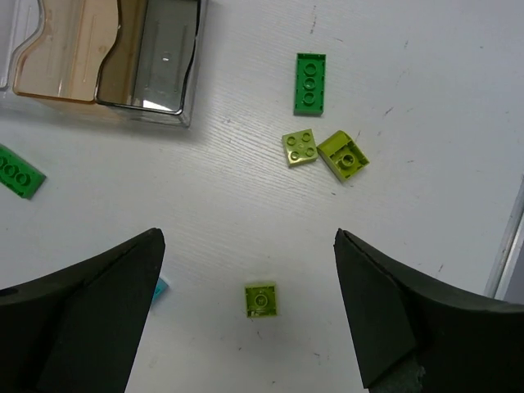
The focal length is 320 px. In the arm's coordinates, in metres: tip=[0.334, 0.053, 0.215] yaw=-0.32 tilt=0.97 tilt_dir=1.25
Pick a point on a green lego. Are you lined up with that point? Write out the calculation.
Green lego: pixel (342, 155)
Going straight down, the gripper lands at: (258, 230)
Error right in the image ≈ 0.088 m
Error up in the image ≈ 0.079 m
Image right, in the arm's axes = (cos(yaw), sin(yaw)) = (cos(-0.32), sin(-0.32)) = (0.949, -0.315)
Image up, in the arm's axes = (-sin(yaw), cos(yaw)) = (0.315, 0.949)
Move = error right * image right + error up * image up = 0.088 * (0.949, -0.315) + 0.079 * (0.315, 0.949) = (0.108, 0.047) m
New position = tip + move = (0.334, 0.053) + (0.108, 0.047) = (0.442, 0.100) m
Distance to move = sqrt(0.108^2 + 0.047^2) = 0.118 m
Lined up (within 0.02 m)? 0.118 >= 0.02, so no
